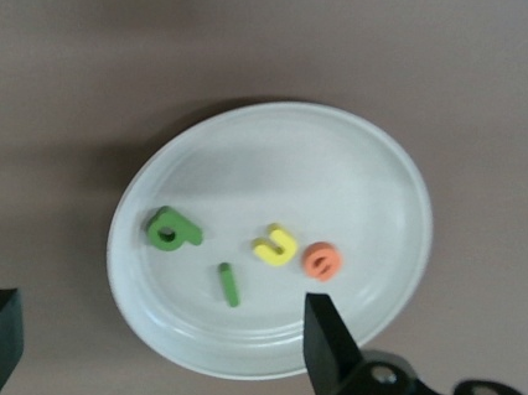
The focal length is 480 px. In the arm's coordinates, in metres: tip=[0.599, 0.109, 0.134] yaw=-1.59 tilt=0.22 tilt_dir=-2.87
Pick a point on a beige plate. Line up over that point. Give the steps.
Beige plate: at (383, 199)
Going straight down, the gripper lands at: (164, 167)
Offset right in the image ~ 0.137 m
Offset up in the image ~ -0.031 m
Image right, in the arm's axes = (cos(yaw), sin(yaw)) = (cos(-1.59), sin(-1.59)) = (-0.019, -1.000)
Image up, in the arm's axes = (-sin(yaw), cos(yaw)) = (1.000, -0.019)
Move = offset right * image right + offset up * image up = 0.137 * (-0.019, -1.000) + (-0.031) * (1.000, -0.019) = (-0.034, -0.136) m
New position = tip + move = (0.599, 0.109) + (-0.034, -0.136) = (0.565, -0.027) m
Distance to move = sqrt((-0.034)**2 + (-0.136)**2) = 0.140 m
Lined up before the move (within 0.02 m)? 0.140 >= 0.02, so no
